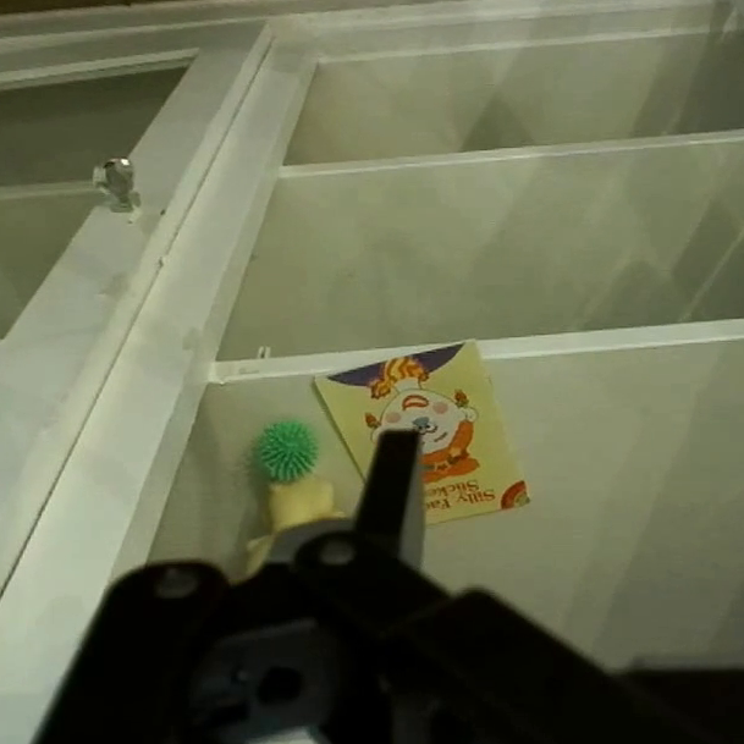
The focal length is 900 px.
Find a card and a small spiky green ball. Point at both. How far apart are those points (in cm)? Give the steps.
Card: at (422, 391), depth ≈ 56.8 cm
Small spiky green ball: at (285, 442), depth ≈ 57.2 cm
Difference across the image ≈ 9.3 cm
Depth difference = 57.2 − 56.8 = 0.4 cm
Total distance = √(difference across the image² + depth difference²) = √(9.3² + 0.4²) = 9.3 cm
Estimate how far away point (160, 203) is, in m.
0.629
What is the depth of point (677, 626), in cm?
71.7
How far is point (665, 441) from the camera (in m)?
0.600
